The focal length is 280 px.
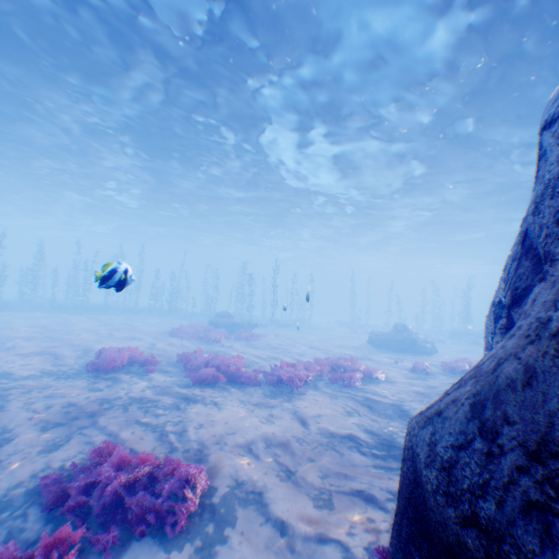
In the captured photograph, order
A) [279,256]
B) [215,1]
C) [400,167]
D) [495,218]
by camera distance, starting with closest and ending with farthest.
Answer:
[215,1]
[400,167]
[495,218]
[279,256]

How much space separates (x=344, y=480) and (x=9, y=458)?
619 centimetres

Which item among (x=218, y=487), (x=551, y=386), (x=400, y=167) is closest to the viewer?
(x=551, y=386)

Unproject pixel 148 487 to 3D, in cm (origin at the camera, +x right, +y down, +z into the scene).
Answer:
(-207, 328, 440)

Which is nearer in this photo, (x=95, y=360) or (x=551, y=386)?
(x=551, y=386)

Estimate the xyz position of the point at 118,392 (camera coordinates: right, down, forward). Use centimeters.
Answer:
(-477, 334, 827)

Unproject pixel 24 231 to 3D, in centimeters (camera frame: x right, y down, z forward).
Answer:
(-5410, -1008, 5919)

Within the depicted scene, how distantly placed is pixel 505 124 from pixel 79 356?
74.0 feet

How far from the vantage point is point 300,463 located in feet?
17.8

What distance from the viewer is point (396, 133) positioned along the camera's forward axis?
15258 millimetres

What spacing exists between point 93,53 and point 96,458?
1506 centimetres

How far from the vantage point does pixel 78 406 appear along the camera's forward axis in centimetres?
717

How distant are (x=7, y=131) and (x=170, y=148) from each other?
426 inches

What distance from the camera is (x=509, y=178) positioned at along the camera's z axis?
19109 mm

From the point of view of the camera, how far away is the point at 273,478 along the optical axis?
4.92m

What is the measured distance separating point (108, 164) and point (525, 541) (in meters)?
27.9

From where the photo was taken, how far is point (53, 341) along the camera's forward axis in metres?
14.5

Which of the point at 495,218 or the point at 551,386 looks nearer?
the point at 551,386

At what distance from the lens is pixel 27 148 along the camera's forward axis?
20.8 m

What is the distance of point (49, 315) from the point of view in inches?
961

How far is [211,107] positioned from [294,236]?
27.9m

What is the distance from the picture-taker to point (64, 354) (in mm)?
12047

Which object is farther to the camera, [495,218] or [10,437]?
[495,218]
